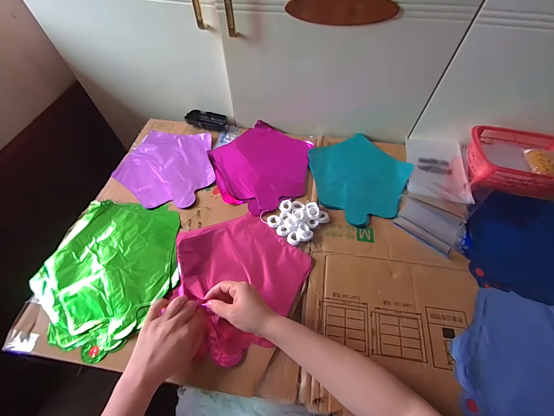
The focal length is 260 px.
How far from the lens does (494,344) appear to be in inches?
16.87

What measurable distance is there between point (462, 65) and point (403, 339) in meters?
0.927

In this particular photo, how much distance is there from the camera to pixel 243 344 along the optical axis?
0.414 metres

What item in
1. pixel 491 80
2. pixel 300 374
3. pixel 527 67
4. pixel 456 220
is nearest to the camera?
pixel 300 374

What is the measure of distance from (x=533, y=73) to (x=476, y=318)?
72.2cm

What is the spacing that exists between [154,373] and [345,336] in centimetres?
29.4

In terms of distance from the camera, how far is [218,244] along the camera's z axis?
1.655 feet

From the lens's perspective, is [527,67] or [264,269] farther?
[527,67]

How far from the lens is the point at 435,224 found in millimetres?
527

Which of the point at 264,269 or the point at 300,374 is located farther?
the point at 264,269

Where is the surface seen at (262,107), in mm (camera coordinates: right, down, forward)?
(-38, -265, 682)

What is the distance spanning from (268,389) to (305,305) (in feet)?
0.449

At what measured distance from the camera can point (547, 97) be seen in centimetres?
71.5

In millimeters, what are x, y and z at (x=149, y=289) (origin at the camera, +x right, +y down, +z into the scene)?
(-228, 147, 461)

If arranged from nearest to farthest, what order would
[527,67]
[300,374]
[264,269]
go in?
[300,374]
[264,269]
[527,67]

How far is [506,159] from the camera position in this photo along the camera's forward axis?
0.626 meters

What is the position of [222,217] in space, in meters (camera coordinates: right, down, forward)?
(-0.116, 0.019, 0.547)

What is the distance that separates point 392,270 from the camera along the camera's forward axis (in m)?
0.490

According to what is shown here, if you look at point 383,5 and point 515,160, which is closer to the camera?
point 383,5

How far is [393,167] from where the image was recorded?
2.017ft

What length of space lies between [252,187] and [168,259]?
23.2 centimetres

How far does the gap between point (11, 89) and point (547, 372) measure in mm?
1395

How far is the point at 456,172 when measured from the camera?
661mm
